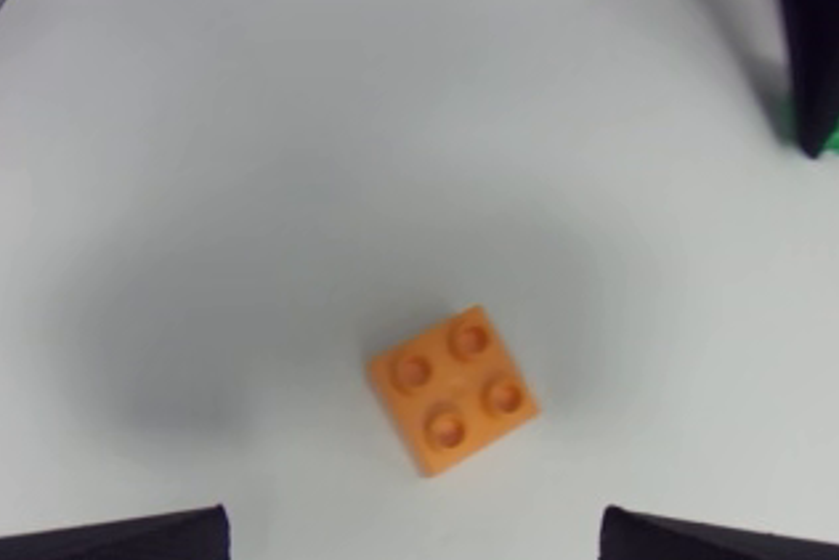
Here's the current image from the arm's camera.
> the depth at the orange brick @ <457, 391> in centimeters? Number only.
14.5
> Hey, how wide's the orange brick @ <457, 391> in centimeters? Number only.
3.3
